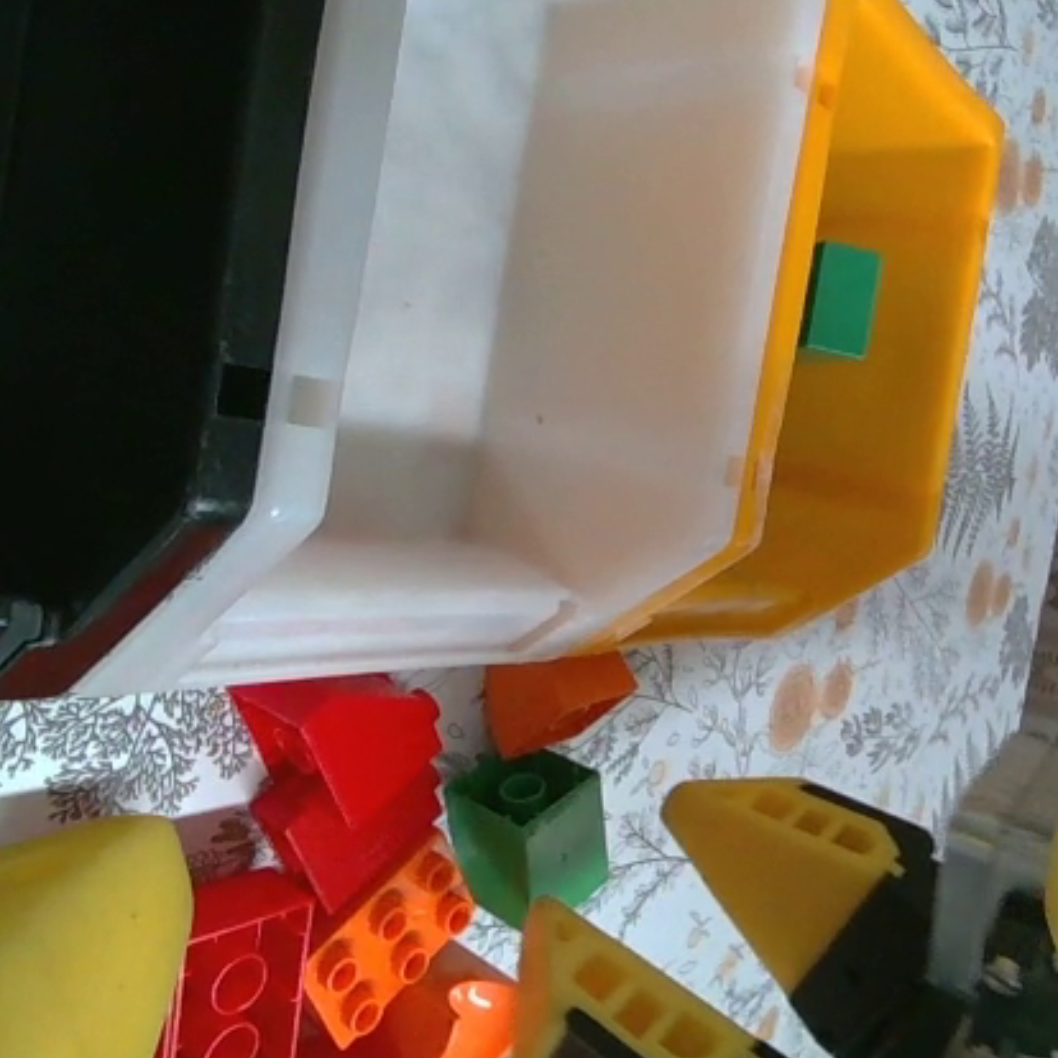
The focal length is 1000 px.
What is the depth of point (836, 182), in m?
0.334
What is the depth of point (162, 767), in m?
0.216
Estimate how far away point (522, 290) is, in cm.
26.3
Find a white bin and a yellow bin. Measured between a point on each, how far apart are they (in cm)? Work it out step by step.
White bin: at (540, 259), depth ≈ 26.1 cm
Yellow bin: at (898, 514), depth ≈ 32.1 cm
Difference in the image plane ≈ 13.1 cm
Depth difference = 32.1 − 26.1 = 6.0 cm
Distance = √(difference in the image plane² + depth difference²) = √(13.1² + 6.0²) = 14.4 cm
